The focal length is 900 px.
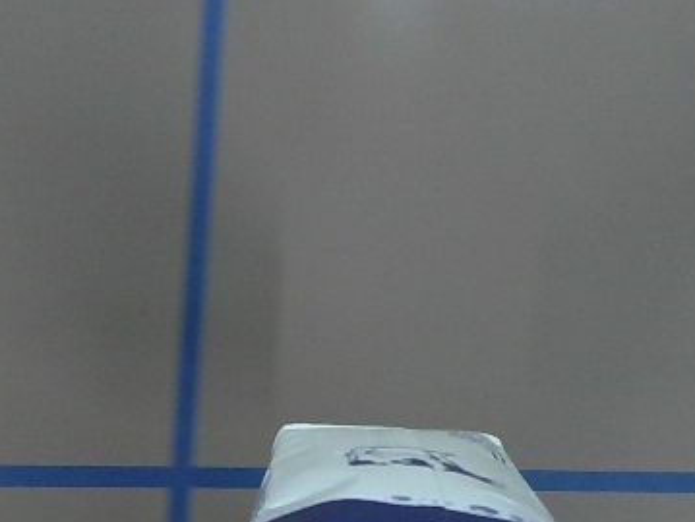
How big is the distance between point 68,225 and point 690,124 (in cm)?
30.0

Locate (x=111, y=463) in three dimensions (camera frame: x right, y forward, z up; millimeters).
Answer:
(-109, 418, -94)

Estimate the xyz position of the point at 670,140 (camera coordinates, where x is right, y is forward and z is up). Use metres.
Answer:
(0.158, 0.436, 0.059)

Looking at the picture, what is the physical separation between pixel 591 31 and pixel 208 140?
0.627 ft

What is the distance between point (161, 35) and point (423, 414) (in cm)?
21.5

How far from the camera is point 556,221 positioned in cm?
43.2

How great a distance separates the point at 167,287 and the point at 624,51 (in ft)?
0.809

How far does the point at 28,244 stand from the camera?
1.376 ft

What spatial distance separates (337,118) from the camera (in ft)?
1.406

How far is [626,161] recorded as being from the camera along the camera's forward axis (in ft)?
1.425

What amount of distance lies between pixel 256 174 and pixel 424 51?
0.326 feet

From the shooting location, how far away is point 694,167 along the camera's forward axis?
17.17 inches

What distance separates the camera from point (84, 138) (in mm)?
423

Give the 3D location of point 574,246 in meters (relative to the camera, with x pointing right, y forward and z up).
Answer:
(0.109, 0.432, 0.007)

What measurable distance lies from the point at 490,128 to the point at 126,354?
202 millimetres

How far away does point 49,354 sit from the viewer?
0.418 m

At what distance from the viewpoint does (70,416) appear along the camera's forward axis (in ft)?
1.369

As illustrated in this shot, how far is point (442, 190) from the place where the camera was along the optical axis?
42.9 centimetres
